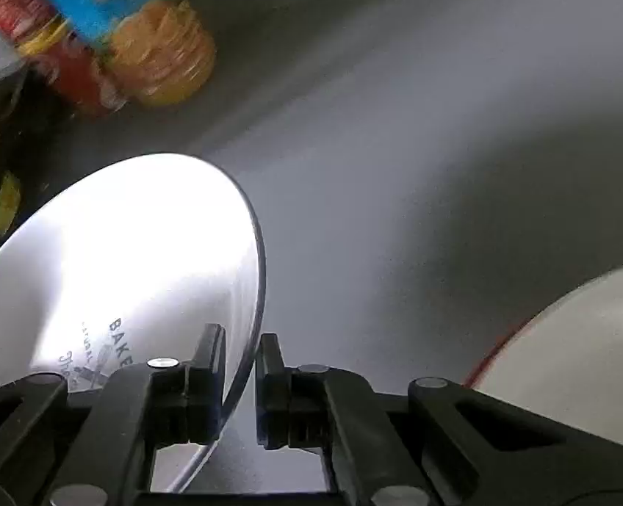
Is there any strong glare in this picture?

Yes, there is a bright glare on the inside of the shiny round dish on the left.

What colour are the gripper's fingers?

Black

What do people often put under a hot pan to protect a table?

A trivet

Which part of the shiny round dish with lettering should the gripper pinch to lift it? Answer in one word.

Rim

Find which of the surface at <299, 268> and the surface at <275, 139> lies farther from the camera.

the surface at <275, 139>

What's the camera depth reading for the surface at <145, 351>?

17.8 cm

